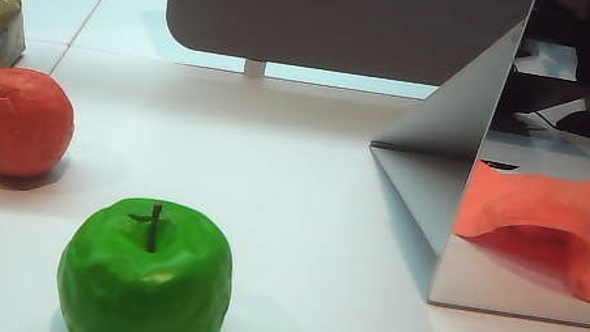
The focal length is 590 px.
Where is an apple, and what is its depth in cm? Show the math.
Position in the image: (146, 284)
Edge pixels: (58, 278), (230, 299)
Size in the image = √((230 - 58)² + (299 - 278)²) = 173 px
Physical size ≈ 7.7 cm
Distance = focal length × physical size / size in the image = 590 × 7.7 / 173 = 26.3 cm
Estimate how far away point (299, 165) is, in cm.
49.3
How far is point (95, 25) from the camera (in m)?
0.718
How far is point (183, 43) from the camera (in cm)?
62.9
